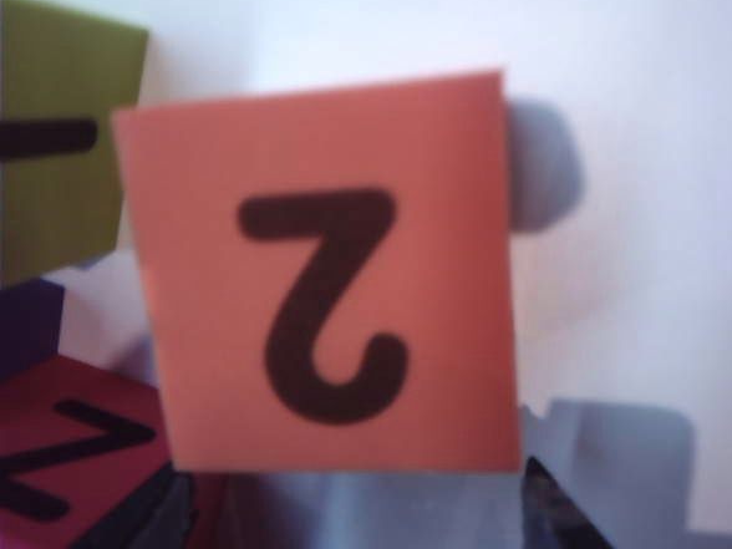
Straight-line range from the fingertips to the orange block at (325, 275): 4.2 centimetres.
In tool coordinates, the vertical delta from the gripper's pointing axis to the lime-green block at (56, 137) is 4.7 centimetres up.
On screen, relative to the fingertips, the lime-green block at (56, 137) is higher.
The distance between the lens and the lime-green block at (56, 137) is 10.3 centimetres.
